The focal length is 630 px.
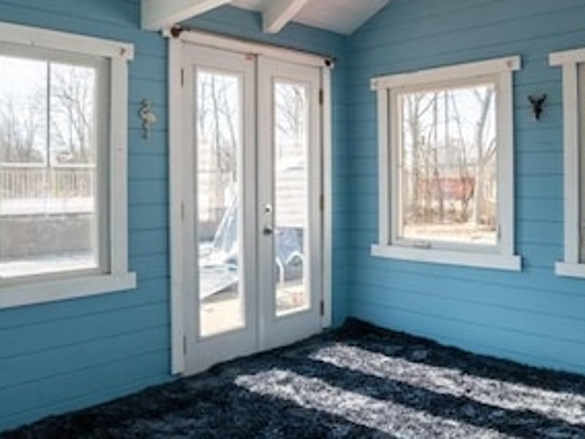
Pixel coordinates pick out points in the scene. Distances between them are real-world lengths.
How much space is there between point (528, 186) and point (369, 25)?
1.75 metres

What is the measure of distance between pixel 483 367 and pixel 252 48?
8.38ft

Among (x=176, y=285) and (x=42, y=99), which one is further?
(x=176, y=285)

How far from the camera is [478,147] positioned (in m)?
4.26

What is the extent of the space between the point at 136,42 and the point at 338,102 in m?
1.84

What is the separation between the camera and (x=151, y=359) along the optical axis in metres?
3.79

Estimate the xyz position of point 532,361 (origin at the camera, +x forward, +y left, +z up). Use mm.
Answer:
(4025, -1487, -868)

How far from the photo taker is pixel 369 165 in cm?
487

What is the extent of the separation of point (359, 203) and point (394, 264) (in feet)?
1.86

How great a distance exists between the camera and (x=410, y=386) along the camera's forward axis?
3750 millimetres

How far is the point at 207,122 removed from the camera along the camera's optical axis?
13.3ft

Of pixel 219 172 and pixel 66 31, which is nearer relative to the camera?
pixel 66 31

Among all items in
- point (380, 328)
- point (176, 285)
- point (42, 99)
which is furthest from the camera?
point (380, 328)

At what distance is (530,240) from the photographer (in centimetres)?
398

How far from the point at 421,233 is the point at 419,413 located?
5.22 ft

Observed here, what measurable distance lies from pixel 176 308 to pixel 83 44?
1629mm

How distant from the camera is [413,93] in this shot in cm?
462

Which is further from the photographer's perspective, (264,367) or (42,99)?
(264,367)

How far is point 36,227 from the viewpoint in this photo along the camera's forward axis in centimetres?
328

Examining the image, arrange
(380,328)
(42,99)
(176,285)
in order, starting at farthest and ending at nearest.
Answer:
(380,328)
(176,285)
(42,99)

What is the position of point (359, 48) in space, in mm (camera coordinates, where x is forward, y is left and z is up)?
(4847, -525, 1350)

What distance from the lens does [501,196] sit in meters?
4.08

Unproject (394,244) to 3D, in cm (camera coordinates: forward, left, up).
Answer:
(475, -76, -17)
